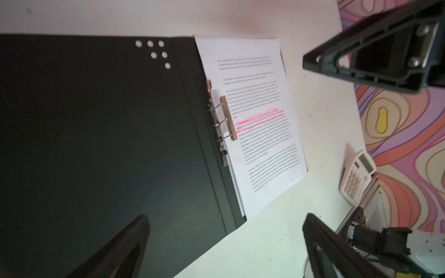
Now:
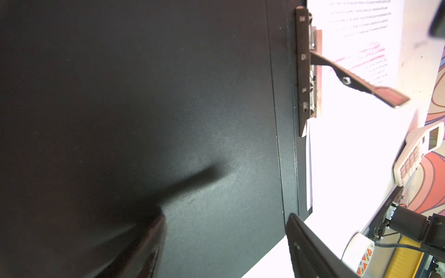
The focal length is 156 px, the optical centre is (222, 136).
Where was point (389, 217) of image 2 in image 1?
[351, 237]
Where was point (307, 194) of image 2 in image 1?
[240, 206]
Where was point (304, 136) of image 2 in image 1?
[226, 165]
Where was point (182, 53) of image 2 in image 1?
[148, 133]
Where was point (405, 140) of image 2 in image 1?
[344, 166]
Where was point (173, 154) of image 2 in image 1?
[143, 176]
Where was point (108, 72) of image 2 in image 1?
[118, 144]
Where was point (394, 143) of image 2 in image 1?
[330, 168]
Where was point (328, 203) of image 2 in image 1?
[264, 214]
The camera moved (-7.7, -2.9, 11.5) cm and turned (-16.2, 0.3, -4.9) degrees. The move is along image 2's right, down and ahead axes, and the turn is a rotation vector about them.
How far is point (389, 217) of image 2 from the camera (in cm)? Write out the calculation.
In image 1: (351, 237)
Lens distortion: small, but non-square pixels can throw off triangulation
Depth by eye ≈ 39.9 cm
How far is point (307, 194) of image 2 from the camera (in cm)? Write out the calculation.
In image 1: (240, 206)
Lens distortion: small, but non-square pixels can throw off triangulation
Depth by eye ≈ 18.2 cm
